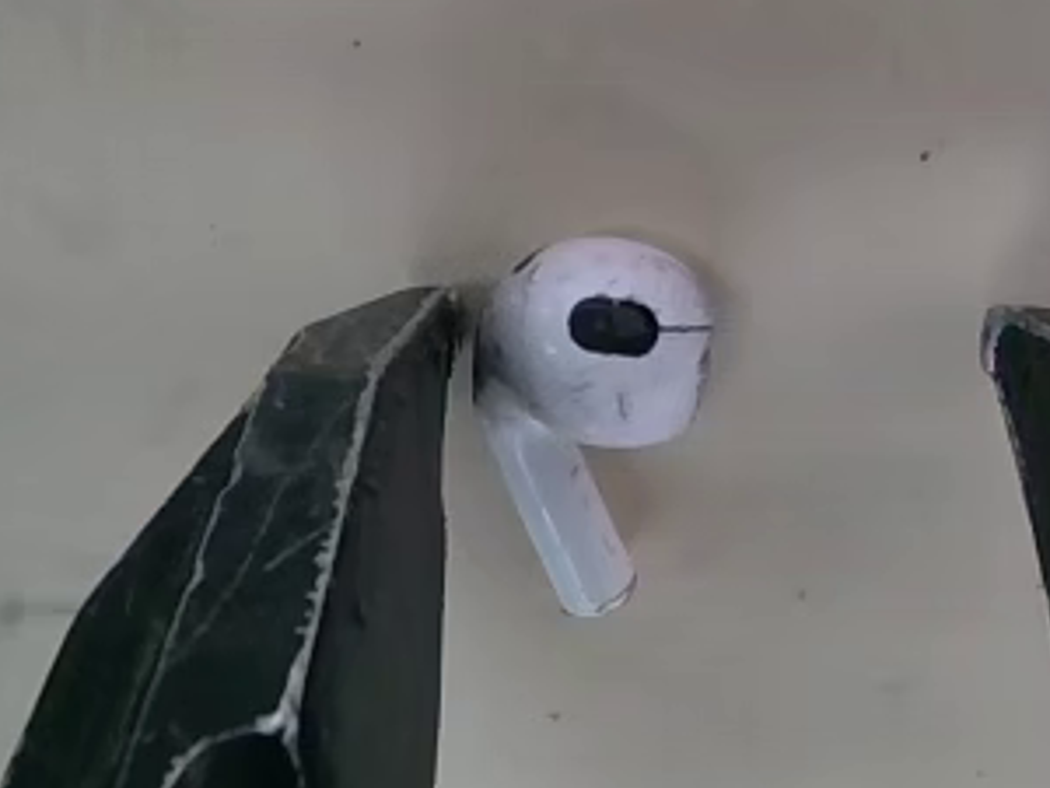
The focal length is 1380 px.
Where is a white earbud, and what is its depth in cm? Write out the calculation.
Pixel: (596, 327)
Edges: (476, 381), (651, 444)
Size in pixels = √((651 - 476)² + (444 - 381)²) = 186 px
Actual size ≈ 1.4 cm
Distance = focal length × actual size / size in pixels = 1380 × 1.4 / 186 = 10.4 cm
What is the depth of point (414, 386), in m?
0.095
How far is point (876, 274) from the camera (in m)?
0.105
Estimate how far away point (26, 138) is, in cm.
9.7
